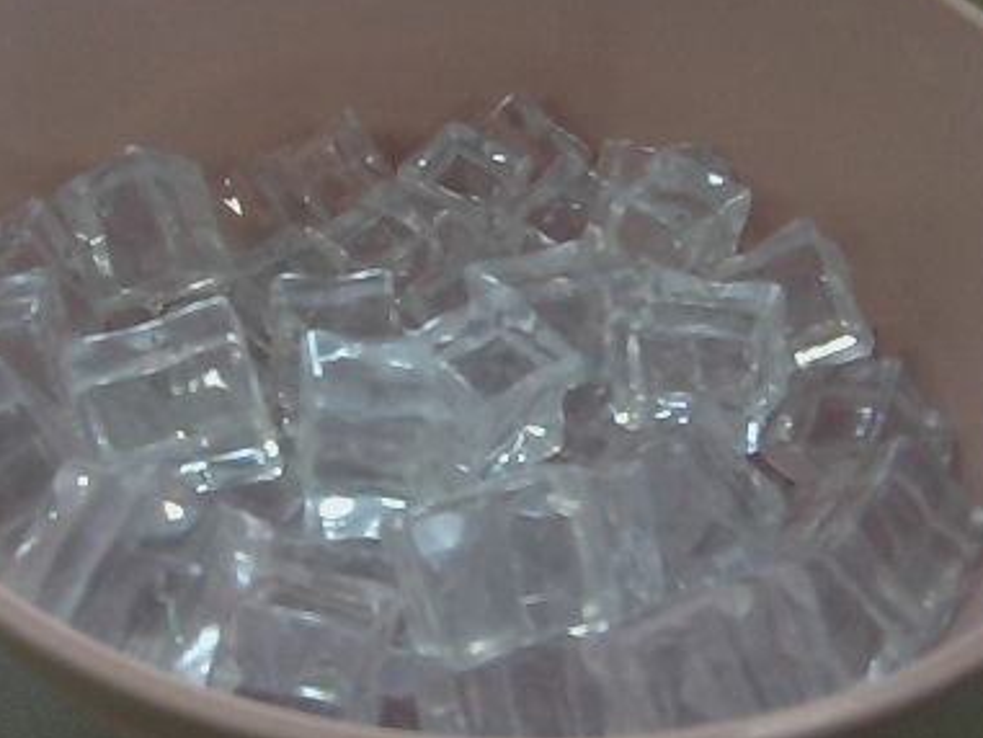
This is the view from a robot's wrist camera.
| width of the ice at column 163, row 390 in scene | 0.028 m |
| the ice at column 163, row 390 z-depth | 0.192 m |
